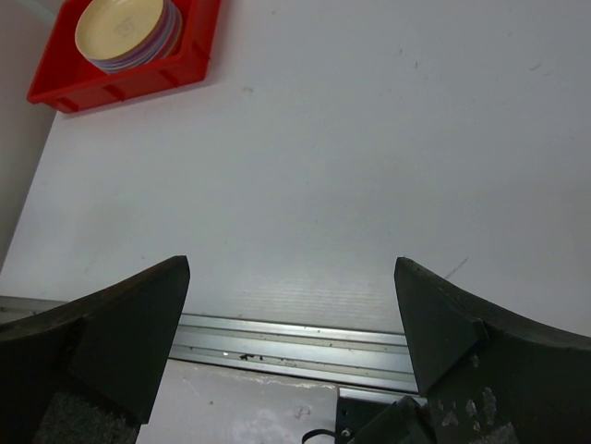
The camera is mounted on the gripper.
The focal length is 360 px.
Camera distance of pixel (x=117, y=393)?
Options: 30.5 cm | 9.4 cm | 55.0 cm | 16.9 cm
9.4 cm
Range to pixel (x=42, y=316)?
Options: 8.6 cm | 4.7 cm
8.6 cm
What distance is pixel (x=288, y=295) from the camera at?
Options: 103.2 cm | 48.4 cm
48.4 cm
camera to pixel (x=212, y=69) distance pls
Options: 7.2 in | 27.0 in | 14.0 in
27.0 in
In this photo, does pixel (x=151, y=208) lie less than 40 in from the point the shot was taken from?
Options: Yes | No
Yes
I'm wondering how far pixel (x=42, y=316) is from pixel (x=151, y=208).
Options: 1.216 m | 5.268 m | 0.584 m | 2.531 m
0.584 m
